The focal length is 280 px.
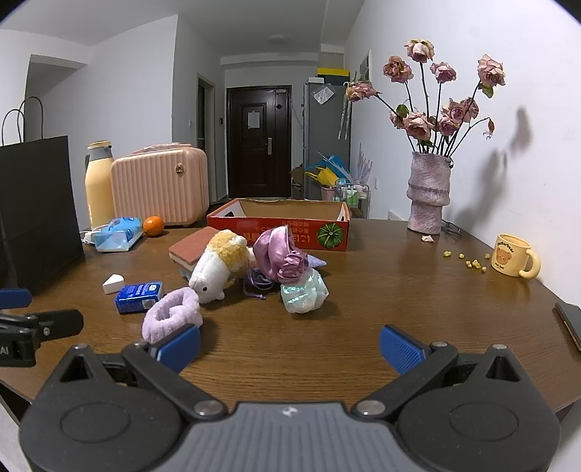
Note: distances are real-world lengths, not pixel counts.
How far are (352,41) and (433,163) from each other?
2.970 m

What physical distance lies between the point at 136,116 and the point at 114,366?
339.1cm

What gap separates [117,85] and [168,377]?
3.674m

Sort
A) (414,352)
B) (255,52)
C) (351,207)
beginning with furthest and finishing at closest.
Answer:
1. (255,52)
2. (351,207)
3. (414,352)

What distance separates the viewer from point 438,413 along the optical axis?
45mm

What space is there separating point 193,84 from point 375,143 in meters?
2.563

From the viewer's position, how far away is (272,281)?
0.444m

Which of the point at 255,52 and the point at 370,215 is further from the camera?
the point at 255,52

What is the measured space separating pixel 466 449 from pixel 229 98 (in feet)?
17.785

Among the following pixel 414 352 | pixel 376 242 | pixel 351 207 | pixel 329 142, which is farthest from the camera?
pixel 329 142

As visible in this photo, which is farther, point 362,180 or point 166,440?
point 362,180

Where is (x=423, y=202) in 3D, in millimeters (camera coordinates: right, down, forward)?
(386, -104, 742)

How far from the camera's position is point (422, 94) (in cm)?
115.2

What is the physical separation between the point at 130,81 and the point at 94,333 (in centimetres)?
333.6

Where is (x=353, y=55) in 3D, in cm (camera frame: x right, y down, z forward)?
(73.0, -214.4, 270.6)

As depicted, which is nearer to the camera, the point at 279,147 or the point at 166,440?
the point at 166,440

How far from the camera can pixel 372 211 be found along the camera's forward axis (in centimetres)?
222.7

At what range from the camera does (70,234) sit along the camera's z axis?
554mm

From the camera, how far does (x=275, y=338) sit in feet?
1.096

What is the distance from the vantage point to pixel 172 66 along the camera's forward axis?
2460 mm

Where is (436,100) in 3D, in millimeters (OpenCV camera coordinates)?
(649, -624, 1015)

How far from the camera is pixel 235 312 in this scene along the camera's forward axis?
0.389 m

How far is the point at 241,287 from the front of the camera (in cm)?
45.8
